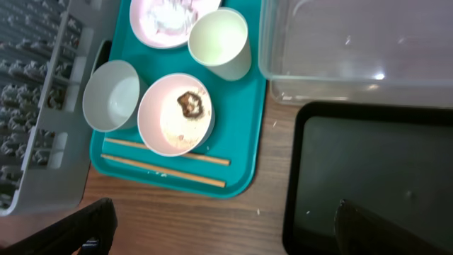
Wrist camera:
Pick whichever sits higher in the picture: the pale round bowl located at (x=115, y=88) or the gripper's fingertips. the pale round bowl located at (x=115, y=88)
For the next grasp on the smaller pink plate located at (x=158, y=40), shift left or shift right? left
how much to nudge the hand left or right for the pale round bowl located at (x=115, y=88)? 8.1 in left
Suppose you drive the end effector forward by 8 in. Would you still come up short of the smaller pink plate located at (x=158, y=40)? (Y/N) Y
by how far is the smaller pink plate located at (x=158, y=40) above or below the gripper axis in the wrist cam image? 1.6 in up
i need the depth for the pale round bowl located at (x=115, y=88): around 16.8 in
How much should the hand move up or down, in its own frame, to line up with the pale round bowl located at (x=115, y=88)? 1.7 in down
